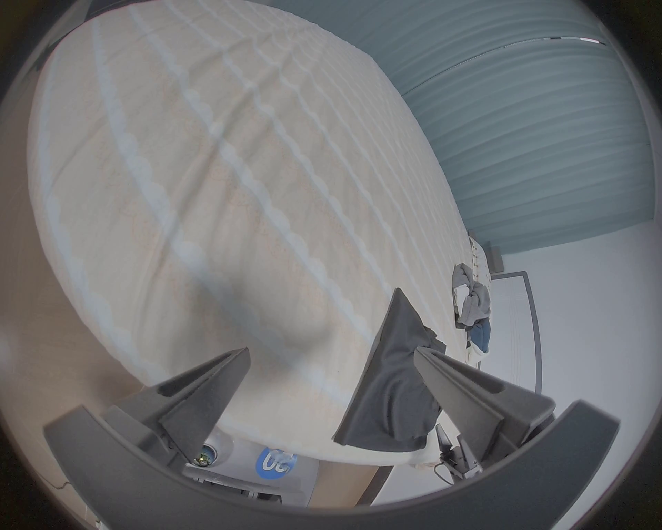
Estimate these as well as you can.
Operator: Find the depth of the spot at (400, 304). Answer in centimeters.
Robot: 25.4
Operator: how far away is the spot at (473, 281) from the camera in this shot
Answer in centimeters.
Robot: 57.9
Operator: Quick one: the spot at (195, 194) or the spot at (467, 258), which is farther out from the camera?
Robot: spot at (467, 258)
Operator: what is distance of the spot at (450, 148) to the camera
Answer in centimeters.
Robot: 106.8
